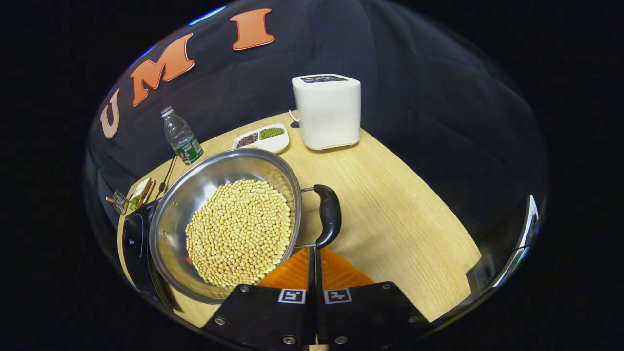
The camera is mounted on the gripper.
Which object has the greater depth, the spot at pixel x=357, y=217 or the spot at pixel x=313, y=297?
the spot at pixel x=357, y=217
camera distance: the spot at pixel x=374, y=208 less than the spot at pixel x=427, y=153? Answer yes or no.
Yes
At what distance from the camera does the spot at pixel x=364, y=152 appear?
Depth: 11.8 inches.
